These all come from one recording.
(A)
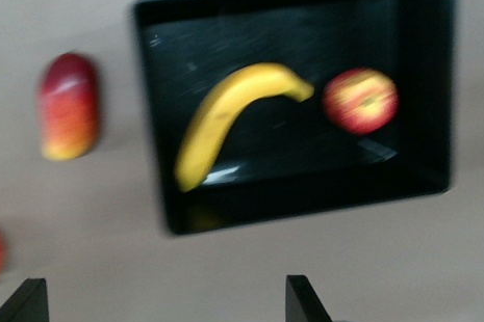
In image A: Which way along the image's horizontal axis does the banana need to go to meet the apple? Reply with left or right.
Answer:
right
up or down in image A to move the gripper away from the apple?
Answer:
down
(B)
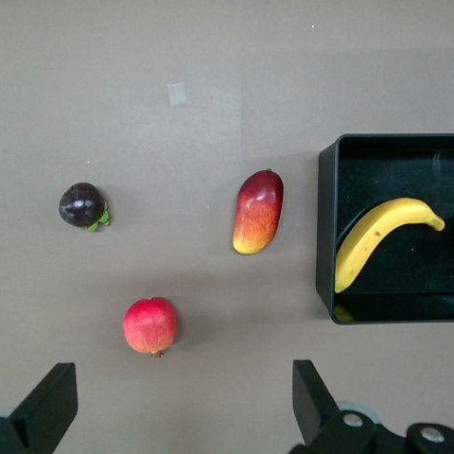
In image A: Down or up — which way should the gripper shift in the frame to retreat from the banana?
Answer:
down
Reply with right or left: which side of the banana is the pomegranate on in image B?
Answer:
left
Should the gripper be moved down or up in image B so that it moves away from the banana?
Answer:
down
